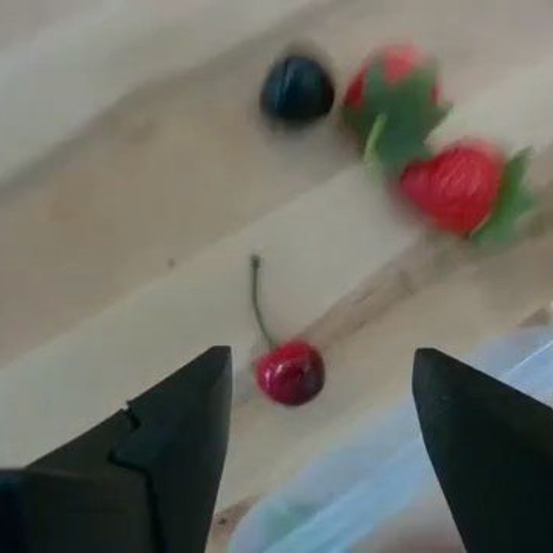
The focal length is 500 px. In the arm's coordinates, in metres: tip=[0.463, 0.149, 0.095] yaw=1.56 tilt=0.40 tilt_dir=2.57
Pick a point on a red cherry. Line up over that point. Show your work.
Red cherry: at (291, 370)
Going straight down, the gripper lands at: (253, 327)
Error right in the image: about 0.011 m
Error up in the image: about -0.015 m
Image right, in the arm's axes = (cos(yaw), sin(yaw)) = (cos(1.56), sin(1.56)) = (0.011, 1.000)
Image up, in the arm's axes = (-sin(yaw), cos(yaw)) = (-1.000, 0.011)
Move = error right * image right + error up * image up = 0.011 * (0.011, 1.000) + (-0.015) * (-1.000, 0.011) = (0.015, 0.011) m
Goal = tip + move = (0.463, 0.149) + (0.015, 0.011) = (0.478, 0.160) m
Distance to move = sqrt(0.015^2 + 0.011^2) = 0.019 m
Already lined up (within 0.02 m)? 0.019 < 0.02, so yes
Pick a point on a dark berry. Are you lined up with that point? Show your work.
Dark berry: at (295, 89)
Going straight down, the gripper lands at: (253, 327)
Error right in the image: about 0.010 m
Error up in the image: about 0.085 m
Image right, in the arm's axes = (cos(yaw), sin(yaw)) = (cos(1.56), sin(1.56)) = (0.011, 1.000)
Image up, in the arm's axes = (-sin(yaw), cos(yaw)) = (-1.000, 0.011)
Move = error right * image right + error up * image up = 0.010 * (0.011, 1.000) + 0.085 * (-1.000, 0.011) = (-0.085, 0.011) m
Goal = tip + move = (0.463, 0.149) + (-0.085, 0.011) = (0.378, 0.160) m
Distance to move = sqrt((-0.085)^2 + 0.011^2) = 0.086 m
Lined up (within 0.02 m)? 0.086 >= 0.02, so no
